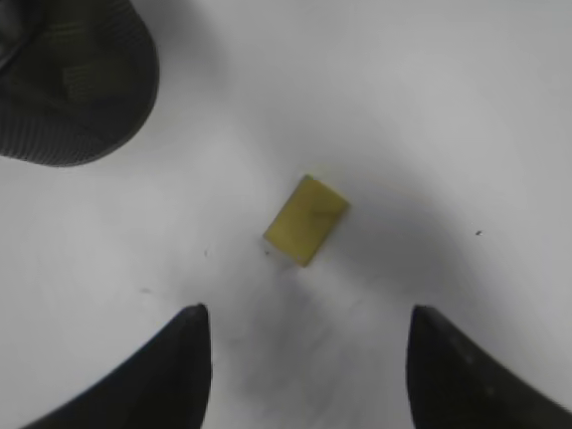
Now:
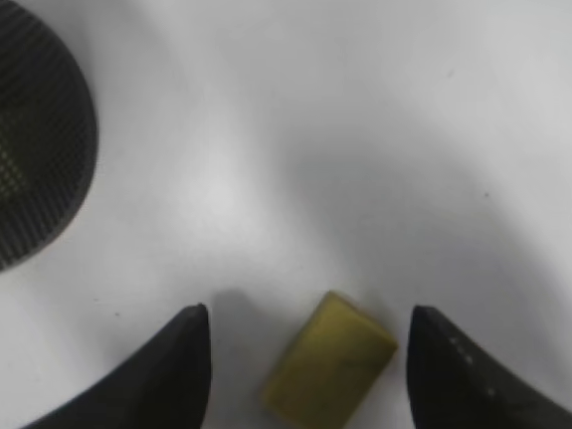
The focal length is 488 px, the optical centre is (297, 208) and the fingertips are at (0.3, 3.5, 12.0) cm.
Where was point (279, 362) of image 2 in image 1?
[274, 220]
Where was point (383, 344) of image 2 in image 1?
[339, 201]
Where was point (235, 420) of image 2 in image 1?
[246, 260]
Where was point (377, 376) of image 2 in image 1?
[335, 223]
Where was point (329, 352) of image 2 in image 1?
[304, 207]
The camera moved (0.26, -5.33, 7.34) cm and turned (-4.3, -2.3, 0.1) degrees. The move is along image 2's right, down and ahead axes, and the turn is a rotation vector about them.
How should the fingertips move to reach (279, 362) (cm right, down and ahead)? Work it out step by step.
In image 1: (274, 220)
Lens distortion: small
With the camera's turn undone = (274, 220) rotated by (4.3, 2.3, -0.1) degrees = (294, 183)
Disparity in y = 183 - 362 = -179 px
Pixels from centre = 183 - 208 = -25 px
Depth = (focal length * move down - pixels from centre * move ahead) / disparity = (488 * (-5.33) - (-25) * 7.34) / (-179) = (-2601.04 - (-183.5)) / (-179) = -2417.54 / (-179) = 13.5 cm
Right of the camera = (x - centre x) * depth / focal length = (279 - 297) * 13.5 / 488 = -0.5 cm
Down from the camera = (y - centre y) * depth / focal length = (362 - 208) * 13.5 / 488 = 4.3 cm
Offset = (right, down, depth) - fingertips = (-0.5, 4.3, 13.5) - (0.3, 3.5, 12.0) = (-0.8, 0.8, 1.5) cm
Between the fingers? maybe
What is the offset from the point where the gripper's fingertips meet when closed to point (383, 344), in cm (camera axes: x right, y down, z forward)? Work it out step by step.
In image 1: (339, 201)
Lens distortion: small
With the camera's turn undone = (339, 201) rotated by (4.3, 2.3, -0.1) degrees = (359, 164)
Disparity in y = 164 - 344 = -180 px
Pixels from centre = 164 - 208 = -44 px
Depth = (focal length * move down - pixels from centre * move ahead) / disparity = (488 * (-5.33) - (-44) * 7.34) / (-180) = (-2601.04 - (-322.96)) / (-180) = -2278.08 / (-180) = 12.7 cm
Right of the camera = (x - centre x) * depth / focal length = (383 - 297) * 12.7 / 488 = 2.2 cm
Down from the camera = (y - centre y) * depth / focal length = (344 - 208) * 12.7 / 488 = 3.5 cm
Offset = (right, down, depth) - fingertips = (2.2, 3.5, 12.7) - (0.3, 3.5, 12.0) = (1.9, 0.0, 0.7) cm
Between the fingers? maybe
